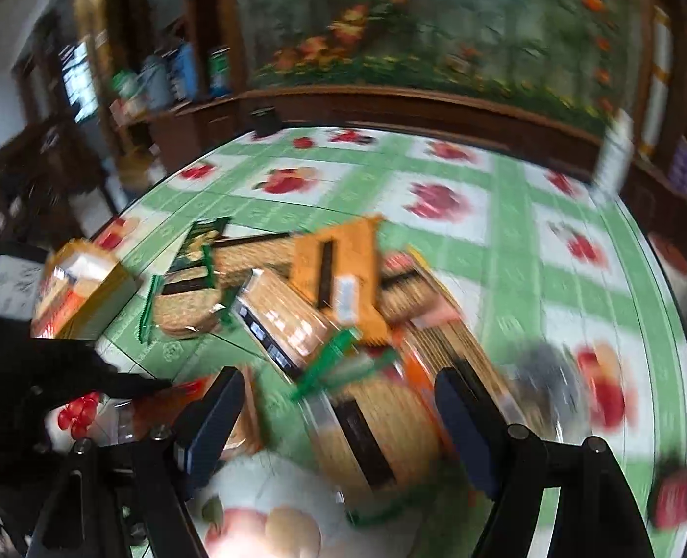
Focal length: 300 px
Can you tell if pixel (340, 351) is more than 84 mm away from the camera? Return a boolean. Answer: True
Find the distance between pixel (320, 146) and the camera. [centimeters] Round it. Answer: Approx. 49 cm.
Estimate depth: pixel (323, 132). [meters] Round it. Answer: Approx. 0.55 m.
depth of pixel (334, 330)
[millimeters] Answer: Approx. 170 mm.
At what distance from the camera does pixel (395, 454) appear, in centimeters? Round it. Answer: Approx. 14 cm.
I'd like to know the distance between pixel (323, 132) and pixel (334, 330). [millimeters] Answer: Approx. 496 mm.
